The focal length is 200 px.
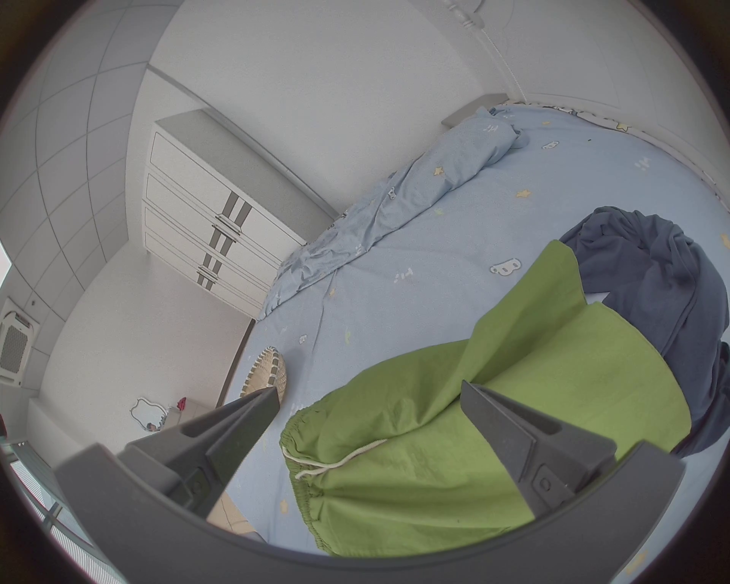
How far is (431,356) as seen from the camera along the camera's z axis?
0.244m

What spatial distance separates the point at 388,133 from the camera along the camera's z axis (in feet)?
3.831

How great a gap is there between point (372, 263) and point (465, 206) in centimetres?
30.6

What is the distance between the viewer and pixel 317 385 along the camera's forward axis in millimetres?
449

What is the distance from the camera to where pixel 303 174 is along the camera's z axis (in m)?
1.455

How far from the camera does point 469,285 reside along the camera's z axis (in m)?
0.317

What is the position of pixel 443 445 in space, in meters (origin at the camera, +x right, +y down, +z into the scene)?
(0.085, 0.163, 0.169)

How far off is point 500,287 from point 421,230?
292mm

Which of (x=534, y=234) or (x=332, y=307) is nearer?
(x=534, y=234)

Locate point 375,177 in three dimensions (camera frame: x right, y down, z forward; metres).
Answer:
(0.092, -0.917, 1.432)

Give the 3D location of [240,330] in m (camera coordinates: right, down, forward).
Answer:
(-1.613, 0.487, 2.280)

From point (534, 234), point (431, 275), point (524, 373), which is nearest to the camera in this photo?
point (524, 373)

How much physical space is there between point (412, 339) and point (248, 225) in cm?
144.9

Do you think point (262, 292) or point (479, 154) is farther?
point (262, 292)

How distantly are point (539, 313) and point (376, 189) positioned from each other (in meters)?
0.766

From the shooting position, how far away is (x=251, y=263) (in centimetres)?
157.0

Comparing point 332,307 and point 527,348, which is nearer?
point 527,348

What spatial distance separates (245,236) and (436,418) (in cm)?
164.1

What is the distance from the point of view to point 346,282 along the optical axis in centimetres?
64.1

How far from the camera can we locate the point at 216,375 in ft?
6.935

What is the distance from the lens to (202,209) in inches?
46.08

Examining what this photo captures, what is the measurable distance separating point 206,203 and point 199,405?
2.706m

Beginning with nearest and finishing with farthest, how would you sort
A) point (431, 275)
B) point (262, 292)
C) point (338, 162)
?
1. point (431, 275)
2. point (338, 162)
3. point (262, 292)
